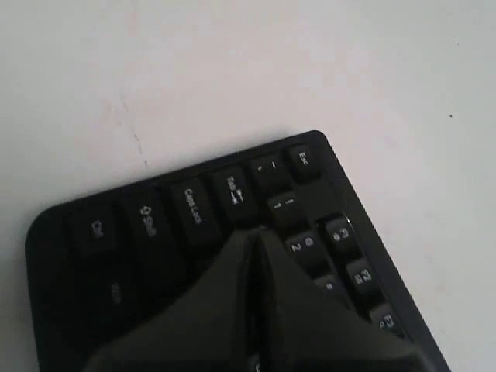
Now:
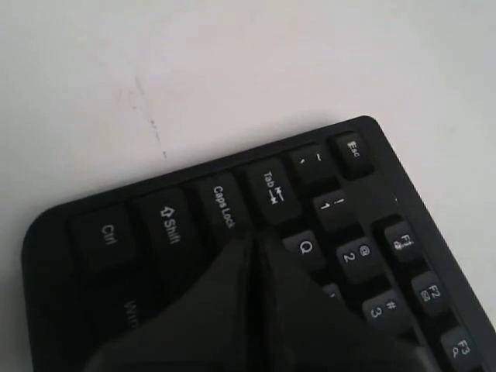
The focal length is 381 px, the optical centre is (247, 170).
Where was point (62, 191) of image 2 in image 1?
[57, 194]
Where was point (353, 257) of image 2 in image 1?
[299, 247]
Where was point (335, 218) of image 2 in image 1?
[285, 215]
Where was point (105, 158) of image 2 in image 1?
[94, 166]
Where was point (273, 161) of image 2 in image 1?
[235, 168]
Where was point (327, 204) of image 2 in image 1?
[279, 204]
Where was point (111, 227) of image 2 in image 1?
[99, 223]
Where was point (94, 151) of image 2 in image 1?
[85, 160]
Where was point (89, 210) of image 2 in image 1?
[81, 209]
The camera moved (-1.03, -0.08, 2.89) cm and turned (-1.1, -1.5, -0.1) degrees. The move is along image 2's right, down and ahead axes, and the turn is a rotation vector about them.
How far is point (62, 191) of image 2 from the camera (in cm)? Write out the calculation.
Match in image 1: (57, 194)
Lens distortion: small
With the camera's turn undone = (57, 194) rotated by (1.1, 1.5, 0.1) degrees = (69, 186)
Parallax in x = 69 - 62 = 7 px, too small to triangulate
Depth: about 13.9 cm
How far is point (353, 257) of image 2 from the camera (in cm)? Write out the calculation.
Match in image 1: (299, 247)
Lens distortion: small
With the camera's turn undone = (299, 247) rotated by (1.1, 1.5, 0.1) degrees = (309, 240)
Parallax in x = 309 - 353 = -44 px
Pixels from centre = 309 - 247 = 62 px
Depth = (focal length * move right - pixels from centre * move ahead) / parallax = (381 * (-1.03) - 62 * 2.89) / (-44) = (-392.43 - 179.18) / (-44) = -571.61 / (-44) = 13.0 cm
